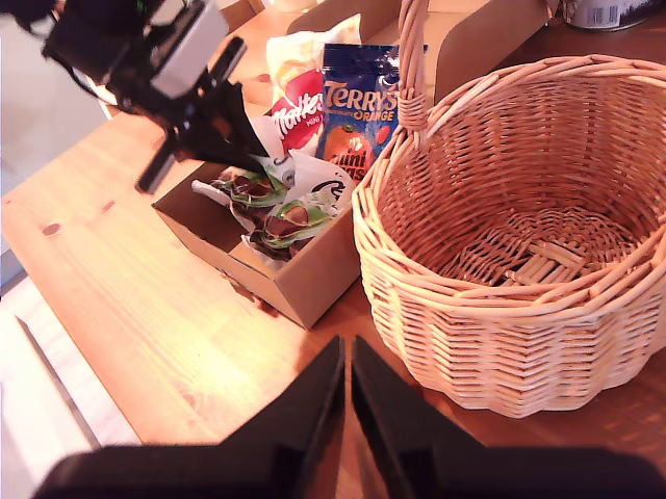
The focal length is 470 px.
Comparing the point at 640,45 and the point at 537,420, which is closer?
the point at 537,420

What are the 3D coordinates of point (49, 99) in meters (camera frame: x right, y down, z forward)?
(-1.048, -0.553, 1.705)

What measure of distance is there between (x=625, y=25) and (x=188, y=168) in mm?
536

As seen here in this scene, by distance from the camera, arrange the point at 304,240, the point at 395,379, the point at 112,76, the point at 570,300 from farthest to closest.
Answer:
1. the point at 304,240
2. the point at 112,76
3. the point at 570,300
4. the point at 395,379

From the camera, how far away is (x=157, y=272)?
0.493 m

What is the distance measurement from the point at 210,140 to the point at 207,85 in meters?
0.045

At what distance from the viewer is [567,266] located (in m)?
0.335

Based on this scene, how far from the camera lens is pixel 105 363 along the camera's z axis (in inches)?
16.86

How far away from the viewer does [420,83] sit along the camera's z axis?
286 millimetres

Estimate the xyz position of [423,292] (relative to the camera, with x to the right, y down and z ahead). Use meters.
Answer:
(0.038, 0.018, 0.214)

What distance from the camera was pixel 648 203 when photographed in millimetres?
313

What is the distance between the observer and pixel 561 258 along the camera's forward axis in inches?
13.44

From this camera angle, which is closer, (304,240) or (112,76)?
(112,76)

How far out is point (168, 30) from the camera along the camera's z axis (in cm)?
32.2

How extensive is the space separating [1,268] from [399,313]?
2.170 metres

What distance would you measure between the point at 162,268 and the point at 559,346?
1.329 feet

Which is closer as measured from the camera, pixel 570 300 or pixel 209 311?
pixel 570 300

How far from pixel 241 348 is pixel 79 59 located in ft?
0.789

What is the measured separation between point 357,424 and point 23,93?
74.27 inches

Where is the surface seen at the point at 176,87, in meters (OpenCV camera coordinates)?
(-0.114, -0.115, 0.330)

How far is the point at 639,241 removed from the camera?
32.9 centimetres

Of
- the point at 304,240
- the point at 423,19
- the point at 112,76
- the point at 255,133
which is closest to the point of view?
the point at 423,19

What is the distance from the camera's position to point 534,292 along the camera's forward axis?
196 millimetres
